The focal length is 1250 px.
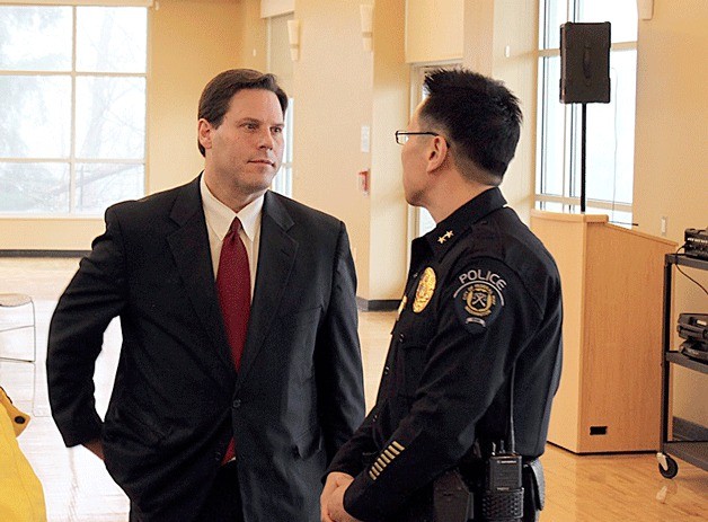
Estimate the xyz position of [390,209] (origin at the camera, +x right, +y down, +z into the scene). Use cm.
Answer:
(35, -50, 1205)

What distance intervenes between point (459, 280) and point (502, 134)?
0.28 m

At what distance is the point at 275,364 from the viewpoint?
2609 millimetres

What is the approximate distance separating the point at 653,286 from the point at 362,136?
19.6ft

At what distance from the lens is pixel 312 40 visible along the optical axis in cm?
1370

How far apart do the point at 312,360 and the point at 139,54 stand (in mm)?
15626

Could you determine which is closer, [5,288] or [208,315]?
[208,315]

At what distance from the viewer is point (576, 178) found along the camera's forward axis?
877 centimetres

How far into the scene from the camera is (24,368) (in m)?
8.92

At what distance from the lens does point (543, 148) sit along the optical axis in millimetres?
9242

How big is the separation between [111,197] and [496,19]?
990 cm

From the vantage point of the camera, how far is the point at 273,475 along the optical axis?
2576mm

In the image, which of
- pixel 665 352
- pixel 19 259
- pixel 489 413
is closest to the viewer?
pixel 489 413

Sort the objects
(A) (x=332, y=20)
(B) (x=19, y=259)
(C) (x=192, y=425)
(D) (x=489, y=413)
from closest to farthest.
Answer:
(D) (x=489, y=413) < (C) (x=192, y=425) < (A) (x=332, y=20) < (B) (x=19, y=259)

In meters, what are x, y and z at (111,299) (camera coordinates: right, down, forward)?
(-0.51, 0.08, 2.64)

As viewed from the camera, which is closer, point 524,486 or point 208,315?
point 524,486

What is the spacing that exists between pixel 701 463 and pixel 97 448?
3.72 meters

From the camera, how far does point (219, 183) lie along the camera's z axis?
8.83 ft

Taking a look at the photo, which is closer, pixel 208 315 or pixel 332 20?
pixel 208 315

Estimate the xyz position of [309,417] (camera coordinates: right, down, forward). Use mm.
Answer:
(-96, 338, 2705)

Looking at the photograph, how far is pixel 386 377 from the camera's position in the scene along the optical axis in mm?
2264

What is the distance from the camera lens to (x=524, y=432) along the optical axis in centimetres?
212

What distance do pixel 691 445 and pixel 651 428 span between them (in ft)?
1.91
